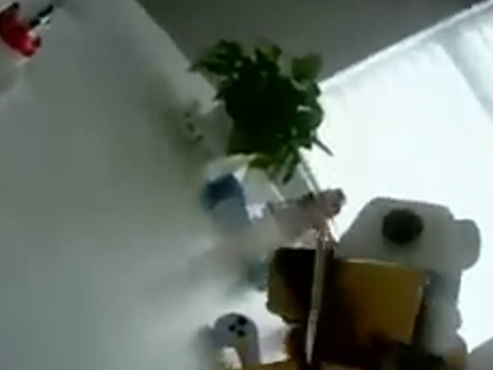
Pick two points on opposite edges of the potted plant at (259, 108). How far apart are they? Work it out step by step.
Physical size ≈ 30.9 cm
Endpoints: (255, 47), (263, 170)
Apparent size = √((263 − 255)² + (170 − 47)²) = 123 px
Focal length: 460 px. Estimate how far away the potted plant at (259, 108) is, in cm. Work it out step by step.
Distance from the camera = focal length × physical size / apparent size = 460 × 30.9 / 123 = 115.6 cm
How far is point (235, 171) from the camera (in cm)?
114.9
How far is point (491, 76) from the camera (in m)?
2.562
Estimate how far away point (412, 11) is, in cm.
264.7
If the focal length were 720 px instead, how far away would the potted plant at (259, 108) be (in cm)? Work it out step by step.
Distance from the camera = focal length × physical size / apparent size = 720 × 30.9 / 123 = 180.9 cm
